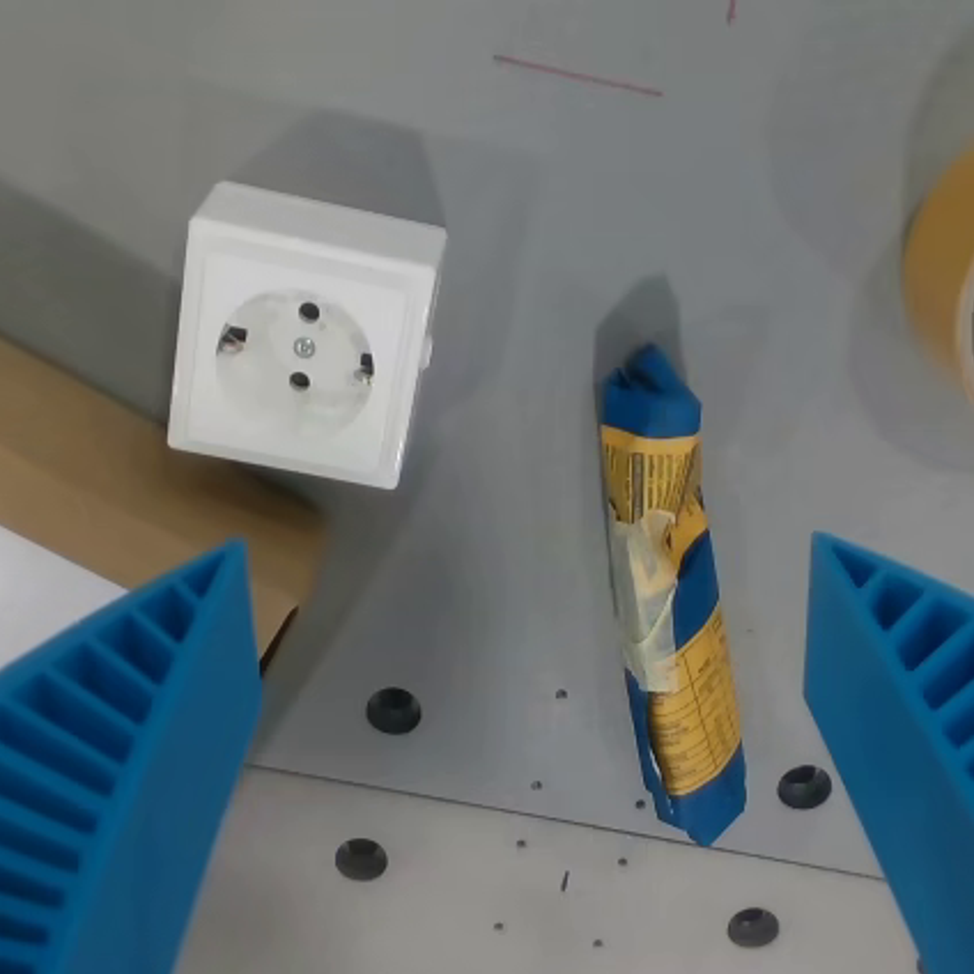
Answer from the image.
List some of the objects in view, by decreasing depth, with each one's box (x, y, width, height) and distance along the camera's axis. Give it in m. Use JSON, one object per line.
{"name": "blue yellow wrapped bar", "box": [600, 345, 147, 500], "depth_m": 0.406}
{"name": "white power socket", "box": [168, 181, 278, 308], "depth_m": 0.366}

